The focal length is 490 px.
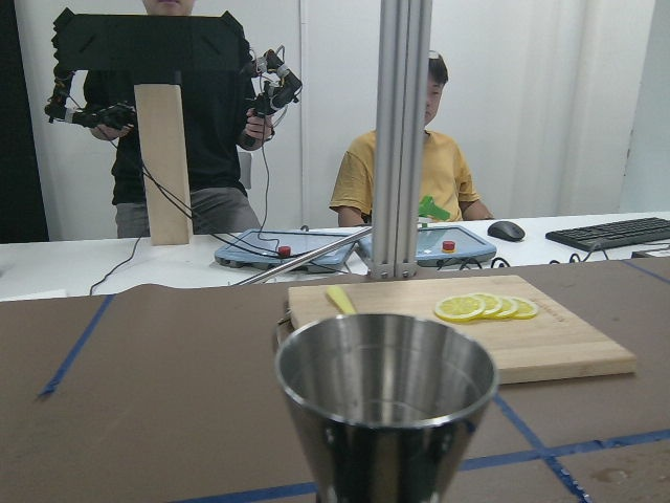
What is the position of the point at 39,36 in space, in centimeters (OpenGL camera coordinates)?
(-128.4, 94.5, -209.6)

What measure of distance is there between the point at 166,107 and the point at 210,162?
0.389 m

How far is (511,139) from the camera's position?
2763 millimetres

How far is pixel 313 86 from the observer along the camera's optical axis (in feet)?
8.069

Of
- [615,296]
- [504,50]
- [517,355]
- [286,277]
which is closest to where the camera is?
[517,355]

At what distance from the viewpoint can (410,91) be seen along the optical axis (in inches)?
25.21

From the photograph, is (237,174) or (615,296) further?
(237,174)

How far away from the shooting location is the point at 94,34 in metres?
1.098

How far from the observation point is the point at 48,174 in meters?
2.262

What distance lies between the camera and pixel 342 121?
100.09 inches

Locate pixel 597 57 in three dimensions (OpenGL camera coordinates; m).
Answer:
(1.277, 0.963, -2.368)

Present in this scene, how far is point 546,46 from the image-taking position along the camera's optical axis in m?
2.564

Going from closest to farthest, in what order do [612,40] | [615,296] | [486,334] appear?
[486,334]
[615,296]
[612,40]

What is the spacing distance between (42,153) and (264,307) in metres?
2.097

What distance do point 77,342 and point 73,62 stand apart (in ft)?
2.756

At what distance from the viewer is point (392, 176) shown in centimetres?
66.7

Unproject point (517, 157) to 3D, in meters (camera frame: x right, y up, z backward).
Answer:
(1.047, 0.556, -2.801)

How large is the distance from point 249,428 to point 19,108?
2.242 meters

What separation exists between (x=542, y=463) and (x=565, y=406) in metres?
0.088

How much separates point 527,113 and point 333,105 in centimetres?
110.5

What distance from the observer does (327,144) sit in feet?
8.397

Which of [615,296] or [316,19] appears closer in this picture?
[615,296]

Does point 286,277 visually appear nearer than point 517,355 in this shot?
No
